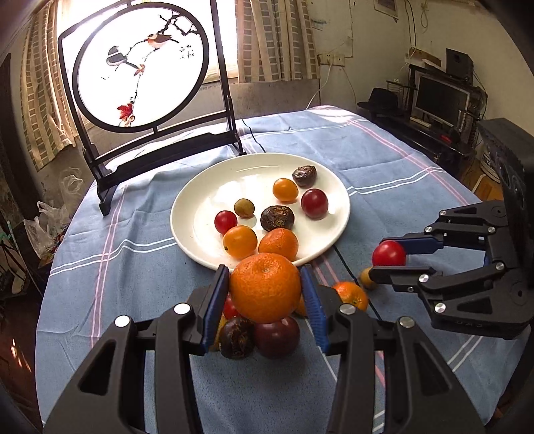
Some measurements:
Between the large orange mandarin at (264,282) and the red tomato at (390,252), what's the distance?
approx 107 millimeters
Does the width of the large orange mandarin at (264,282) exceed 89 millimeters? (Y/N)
N.
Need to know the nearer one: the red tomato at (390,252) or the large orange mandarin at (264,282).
The large orange mandarin is in front.
